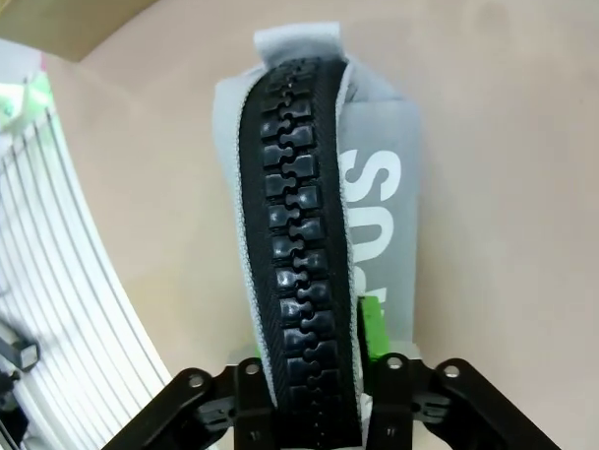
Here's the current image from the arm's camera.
What distance is point x=15, y=125 from the camera at in m?
0.363 metres
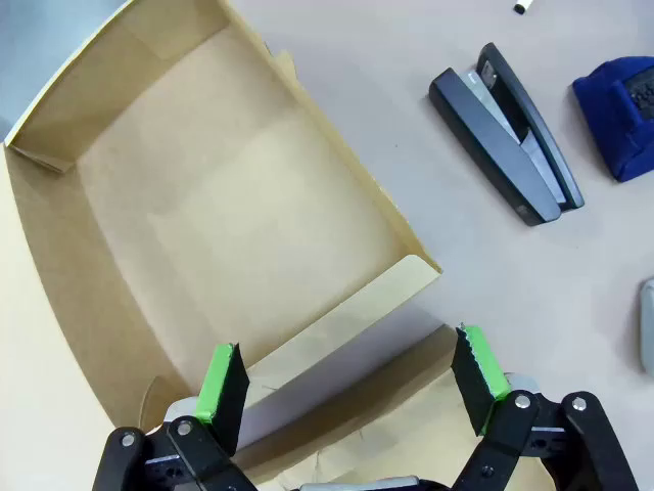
What distance is point x=105, y=415 from the camera at in m?
0.165 metres
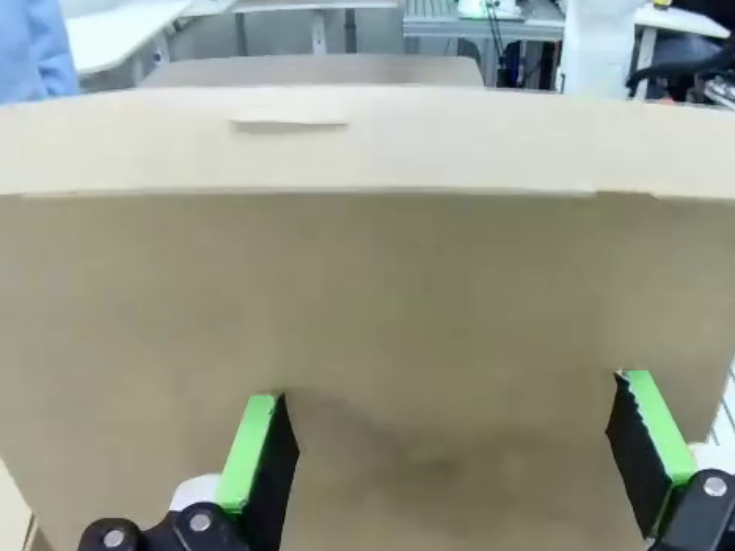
What distance is point x=633, y=386 from the camera at in m?
0.115 metres
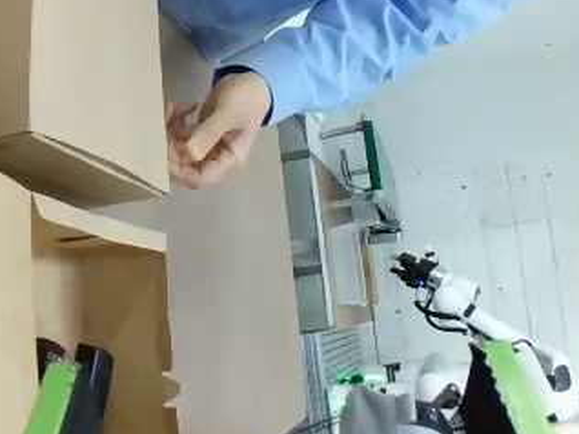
What distance is point x=321, y=329 from the camera at in m?
2.037 metres
